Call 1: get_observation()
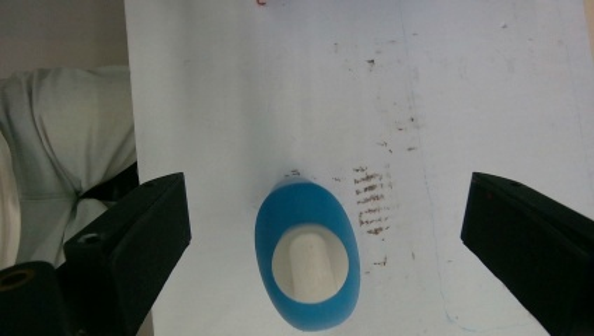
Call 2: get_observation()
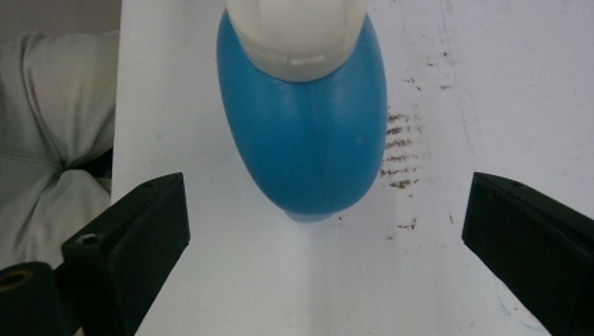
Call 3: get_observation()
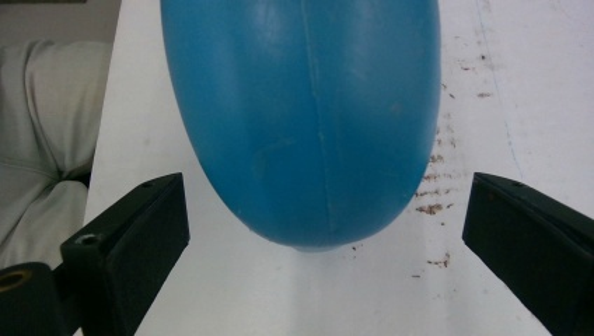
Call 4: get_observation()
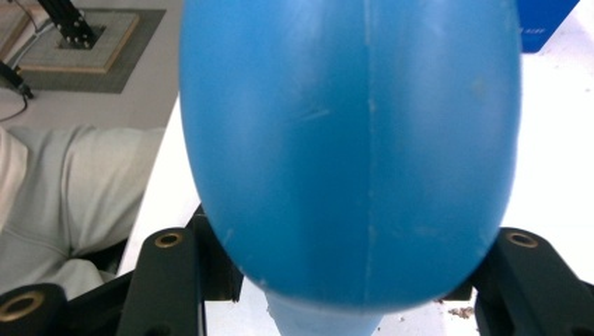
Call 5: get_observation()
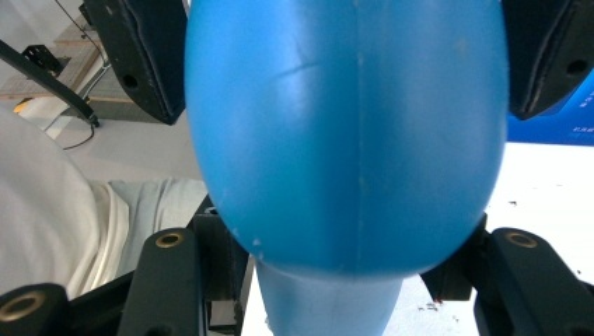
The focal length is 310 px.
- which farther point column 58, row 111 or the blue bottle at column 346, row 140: point column 58, row 111
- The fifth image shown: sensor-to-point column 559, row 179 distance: 33 cm
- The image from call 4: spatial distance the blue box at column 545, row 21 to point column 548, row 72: 5 cm
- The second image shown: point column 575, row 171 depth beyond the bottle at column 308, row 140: 16 cm
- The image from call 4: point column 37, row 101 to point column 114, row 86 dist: 31 cm
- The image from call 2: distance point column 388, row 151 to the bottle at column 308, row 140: 18 cm
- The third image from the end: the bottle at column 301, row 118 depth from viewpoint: 7 cm
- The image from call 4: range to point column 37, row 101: 124 cm
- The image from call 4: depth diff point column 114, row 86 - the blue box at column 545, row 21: 97 cm
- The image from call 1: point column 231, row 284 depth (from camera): 31 cm
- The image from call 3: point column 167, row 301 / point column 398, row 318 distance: 15 cm
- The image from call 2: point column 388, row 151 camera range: 25 cm
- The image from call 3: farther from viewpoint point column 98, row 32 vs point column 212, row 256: point column 98, row 32
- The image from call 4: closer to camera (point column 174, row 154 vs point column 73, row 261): point column 174, row 154
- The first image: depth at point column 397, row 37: 33 cm
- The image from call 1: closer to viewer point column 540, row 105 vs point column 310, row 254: point column 310, row 254
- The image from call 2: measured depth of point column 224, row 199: 25 cm
